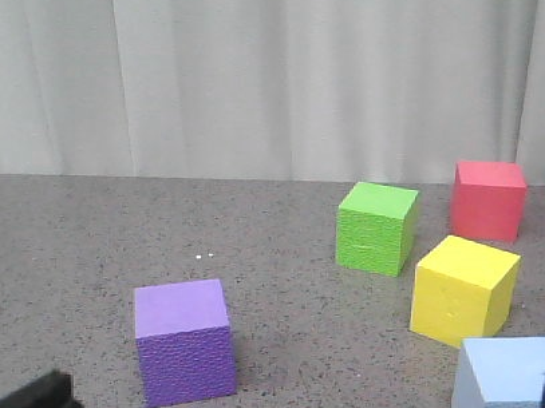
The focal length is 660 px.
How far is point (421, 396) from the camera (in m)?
0.46
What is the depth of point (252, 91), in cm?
71.2
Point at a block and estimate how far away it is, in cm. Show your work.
Pixel: (185, 345)
Edge pixels: (175, 283), (193, 400)
Span in pixels = sqrt((193 - 175)**2 + (400 - 283)**2) = 118 px
Real span ~ 8.1 cm
Depth = focal length * real span / span in pixels = 660 * 8.1 / 118 = 45.3 cm
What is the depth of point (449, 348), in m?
0.51
